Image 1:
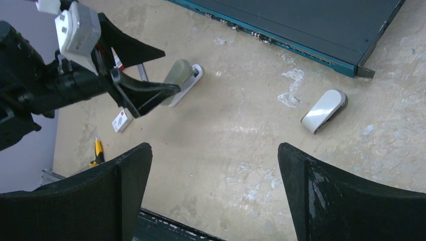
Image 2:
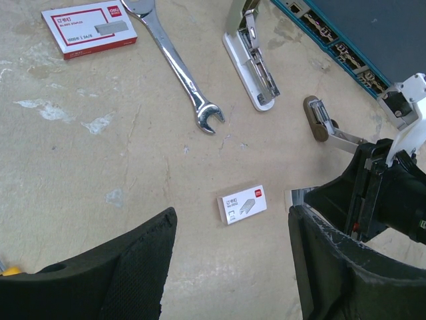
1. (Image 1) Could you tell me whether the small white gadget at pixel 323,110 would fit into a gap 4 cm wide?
Yes.
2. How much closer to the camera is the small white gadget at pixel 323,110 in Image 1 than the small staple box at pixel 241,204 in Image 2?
5.1 cm.
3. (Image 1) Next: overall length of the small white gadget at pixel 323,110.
6.2 cm.
